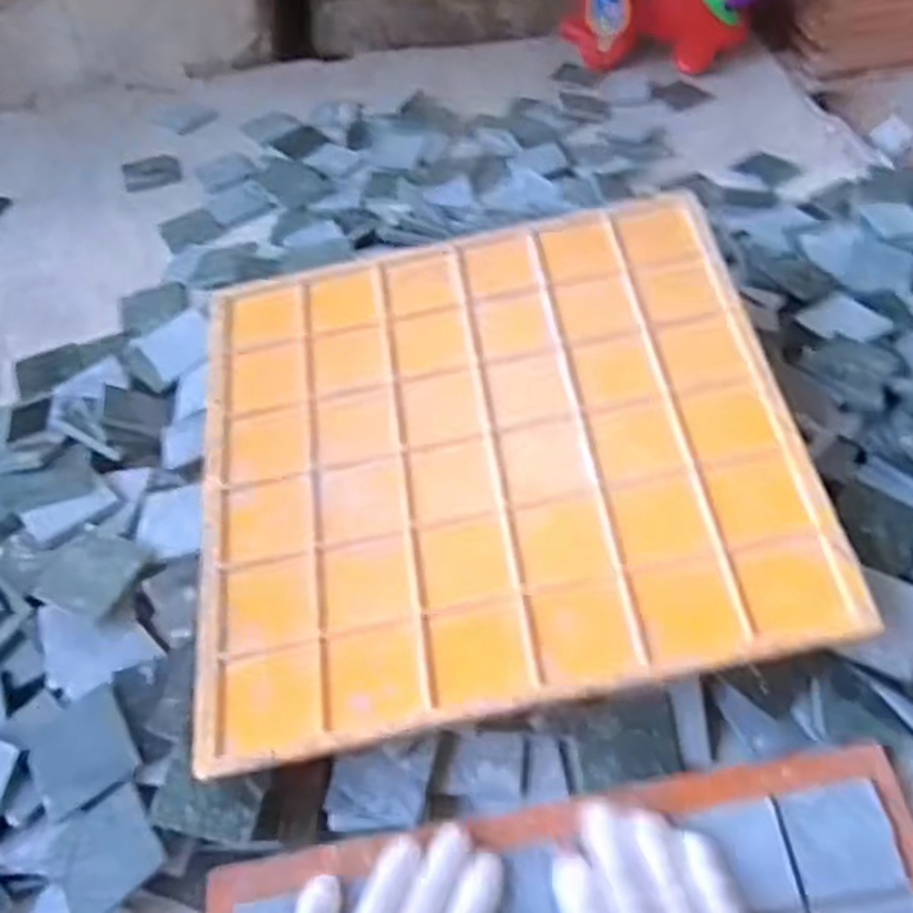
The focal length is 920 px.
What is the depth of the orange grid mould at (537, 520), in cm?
53.3
